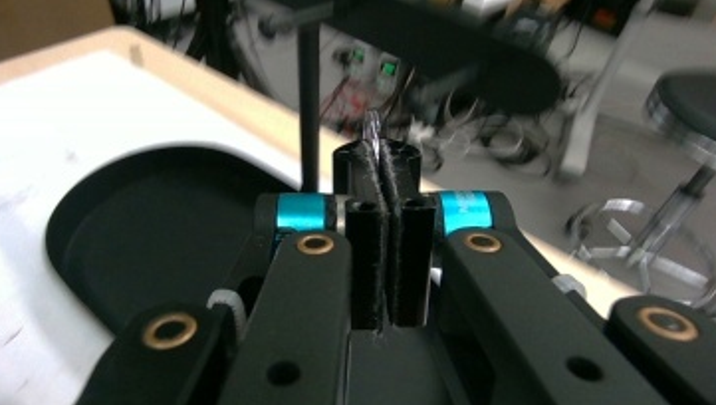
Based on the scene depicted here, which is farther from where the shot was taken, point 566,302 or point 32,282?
point 32,282

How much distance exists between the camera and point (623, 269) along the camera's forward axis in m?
1.179

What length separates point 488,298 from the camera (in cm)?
6.4

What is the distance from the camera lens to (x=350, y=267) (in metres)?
0.072

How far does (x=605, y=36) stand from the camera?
2290mm

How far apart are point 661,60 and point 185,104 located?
1.647 meters

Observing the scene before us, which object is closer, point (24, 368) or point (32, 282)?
point (24, 368)

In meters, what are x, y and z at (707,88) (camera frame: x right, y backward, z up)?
(0.671, -0.855, 0.220)

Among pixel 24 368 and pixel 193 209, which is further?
pixel 193 209

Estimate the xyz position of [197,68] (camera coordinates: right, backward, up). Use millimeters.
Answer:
(-199, -523, 166)

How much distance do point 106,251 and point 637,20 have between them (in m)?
1.580

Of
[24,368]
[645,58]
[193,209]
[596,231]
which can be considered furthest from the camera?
[645,58]

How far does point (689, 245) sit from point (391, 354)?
141.1 centimetres

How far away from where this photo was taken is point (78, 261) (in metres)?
0.290

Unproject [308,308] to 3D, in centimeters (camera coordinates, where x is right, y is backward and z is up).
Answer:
(-0.7, -6.2, -1.5)

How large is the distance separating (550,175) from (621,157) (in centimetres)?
34.4

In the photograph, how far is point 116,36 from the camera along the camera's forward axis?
560 mm

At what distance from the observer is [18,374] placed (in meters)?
0.233

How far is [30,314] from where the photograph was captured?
26.0 cm

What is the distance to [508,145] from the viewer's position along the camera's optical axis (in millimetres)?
1604

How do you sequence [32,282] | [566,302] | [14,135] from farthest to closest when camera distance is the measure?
1. [14,135]
2. [32,282]
3. [566,302]

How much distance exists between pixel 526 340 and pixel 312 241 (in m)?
0.039

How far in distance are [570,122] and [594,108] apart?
11.7 centimetres
